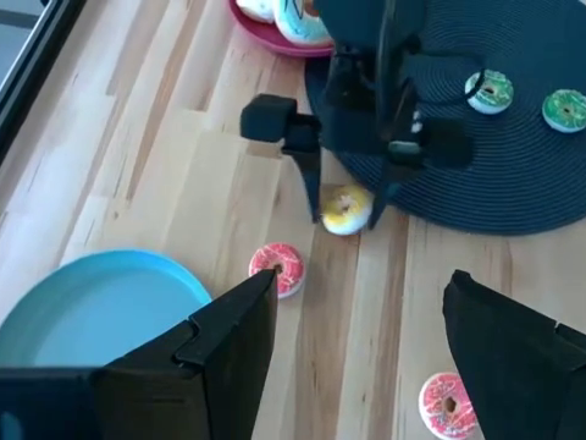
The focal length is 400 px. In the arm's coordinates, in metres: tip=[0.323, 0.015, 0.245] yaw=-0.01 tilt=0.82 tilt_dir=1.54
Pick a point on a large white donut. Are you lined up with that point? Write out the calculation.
Large white donut: pixel (302, 28)
Where the gripper would land, going straight down: (338, 378)
Offset right in the picture ≈ -0.038 m
Offset up in the picture ≈ 0.339 m
Picture right, in the arm's axes = (cos(yaw), sin(yaw)) = (cos(-0.01), sin(-0.01)) = (1.000, -0.010)
Picture up, in the arm's axes = (-sin(yaw), cos(yaw)) = (0.010, 1.000)
Move = offset right × picture right + offset up × picture up = -0.038 × (1.000, -0.010) + 0.339 × (0.010, 1.000) = (-0.035, 0.339) m
New position = tip + move = (0.323, 0.015) + (-0.035, 0.339) = (0.288, 0.354) m
Distance to move = √((-0.035)² + 0.339²) = 0.341 m
Lined up (within 0.02 m)? 0.341 ≥ 0.02, so no
